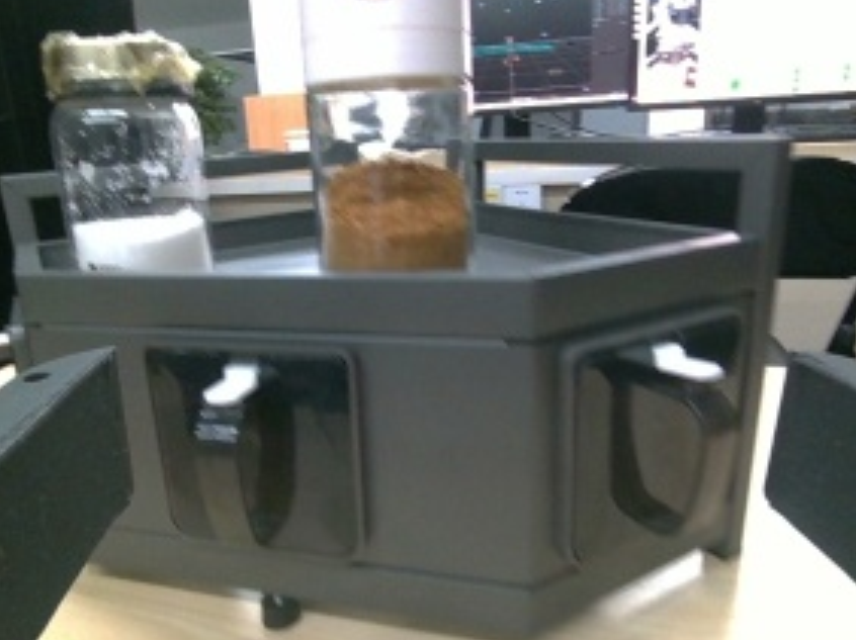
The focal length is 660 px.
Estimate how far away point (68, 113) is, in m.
0.27
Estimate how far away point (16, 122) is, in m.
1.45
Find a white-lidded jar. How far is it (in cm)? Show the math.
Position in the image: (380, 10)
Endpoints: (309, 119), (470, 113)
Span in pixels = sqrt((470 - 309)^2 + (119 - 113)^2) = 161 px
Real span: about 5.9 cm
Depth = focal length * real span / span in pixels = 660 * 5.9 / 161 = 24.2 cm
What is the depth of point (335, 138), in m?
0.24
